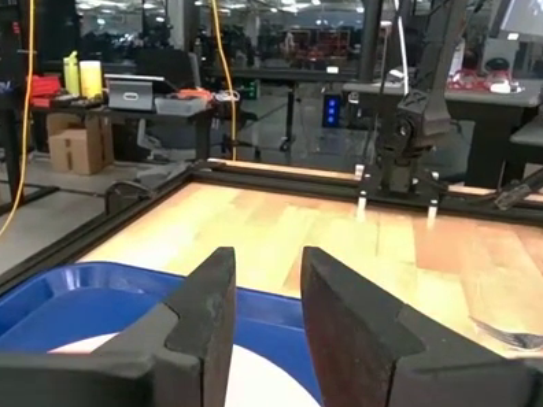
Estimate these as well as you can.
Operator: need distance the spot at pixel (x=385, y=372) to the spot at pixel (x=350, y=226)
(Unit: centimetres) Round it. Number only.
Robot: 63
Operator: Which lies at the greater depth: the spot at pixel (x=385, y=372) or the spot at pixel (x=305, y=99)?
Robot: spot at pixel (x=305, y=99)
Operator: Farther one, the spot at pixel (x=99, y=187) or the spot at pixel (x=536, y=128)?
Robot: spot at pixel (x=99, y=187)
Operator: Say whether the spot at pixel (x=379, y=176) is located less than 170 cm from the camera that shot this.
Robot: Yes
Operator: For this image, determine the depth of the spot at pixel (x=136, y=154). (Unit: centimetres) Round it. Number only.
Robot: 339
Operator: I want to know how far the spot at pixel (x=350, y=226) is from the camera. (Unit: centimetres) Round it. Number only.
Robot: 68
